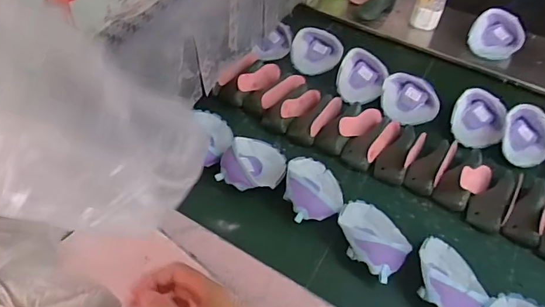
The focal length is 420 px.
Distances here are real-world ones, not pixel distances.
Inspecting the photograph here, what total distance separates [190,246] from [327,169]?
339mm

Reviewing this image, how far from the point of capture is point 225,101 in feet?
3.425

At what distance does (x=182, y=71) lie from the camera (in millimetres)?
820

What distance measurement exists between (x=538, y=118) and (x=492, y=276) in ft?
1.342

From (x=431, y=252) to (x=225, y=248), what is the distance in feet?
1.321

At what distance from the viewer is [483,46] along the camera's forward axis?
1187 millimetres

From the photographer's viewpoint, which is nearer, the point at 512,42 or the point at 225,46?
the point at 225,46

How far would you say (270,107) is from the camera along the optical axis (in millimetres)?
998

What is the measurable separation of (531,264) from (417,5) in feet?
2.392

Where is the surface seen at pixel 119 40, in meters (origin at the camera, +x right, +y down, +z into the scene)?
(-0.233, -0.171, 0.629)

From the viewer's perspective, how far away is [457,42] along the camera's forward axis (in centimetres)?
123.4

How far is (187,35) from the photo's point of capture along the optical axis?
2.594ft

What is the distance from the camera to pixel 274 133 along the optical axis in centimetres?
98.4

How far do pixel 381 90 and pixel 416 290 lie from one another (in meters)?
0.501

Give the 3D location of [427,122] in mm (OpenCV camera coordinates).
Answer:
(373, -75, 1036)

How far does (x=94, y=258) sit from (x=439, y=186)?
687 mm

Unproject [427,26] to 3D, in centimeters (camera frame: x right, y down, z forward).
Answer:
(43.9, -36.1, 121.8)

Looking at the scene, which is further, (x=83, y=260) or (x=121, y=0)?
(x=83, y=260)

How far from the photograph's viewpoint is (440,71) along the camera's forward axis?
45.10 inches

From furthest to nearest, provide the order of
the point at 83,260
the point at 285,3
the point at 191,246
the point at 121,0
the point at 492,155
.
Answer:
the point at 285,3 → the point at 492,155 → the point at 191,246 → the point at 83,260 → the point at 121,0

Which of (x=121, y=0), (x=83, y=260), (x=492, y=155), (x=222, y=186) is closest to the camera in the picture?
(x=121, y=0)

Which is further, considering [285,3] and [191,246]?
[285,3]

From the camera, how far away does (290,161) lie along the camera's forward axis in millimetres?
883
